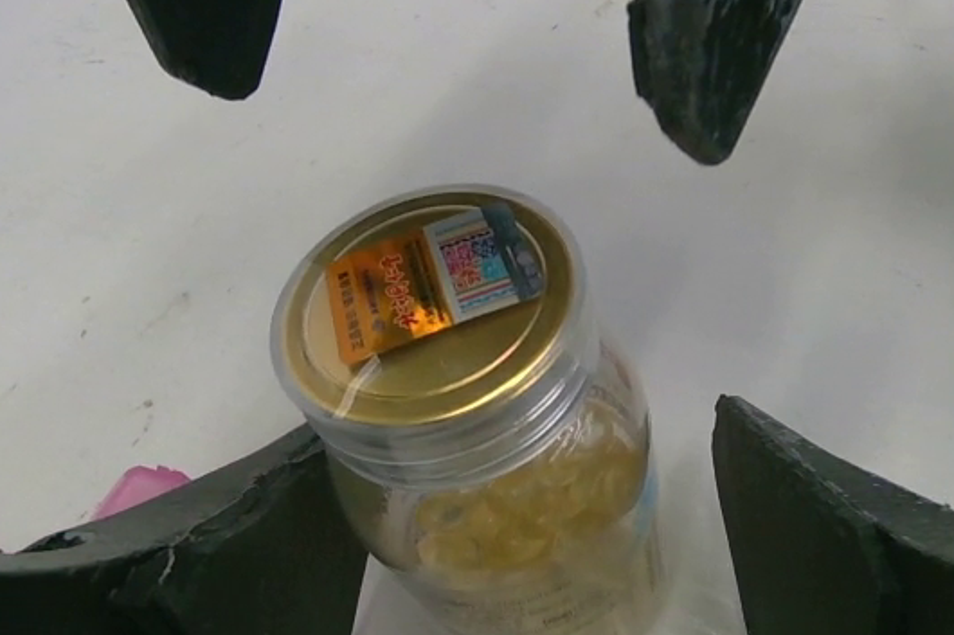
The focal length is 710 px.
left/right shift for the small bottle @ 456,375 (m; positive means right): -0.010
